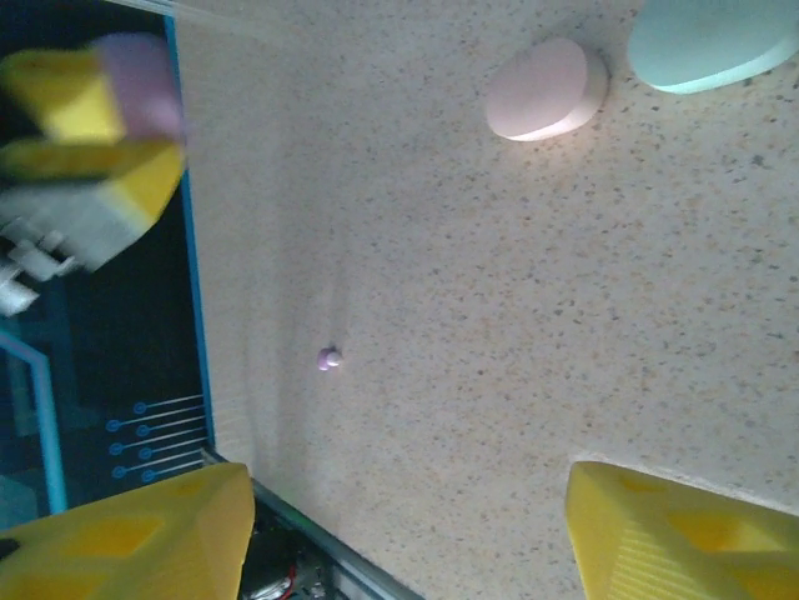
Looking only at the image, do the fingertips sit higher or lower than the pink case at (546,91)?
lower

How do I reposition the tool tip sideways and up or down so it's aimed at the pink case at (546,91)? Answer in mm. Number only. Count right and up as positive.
[+66, +61]

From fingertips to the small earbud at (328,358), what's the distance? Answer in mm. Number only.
351

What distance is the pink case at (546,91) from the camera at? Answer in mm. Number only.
228

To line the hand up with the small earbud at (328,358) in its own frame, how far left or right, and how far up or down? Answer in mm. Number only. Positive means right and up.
[-67, -164]

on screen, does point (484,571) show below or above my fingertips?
below

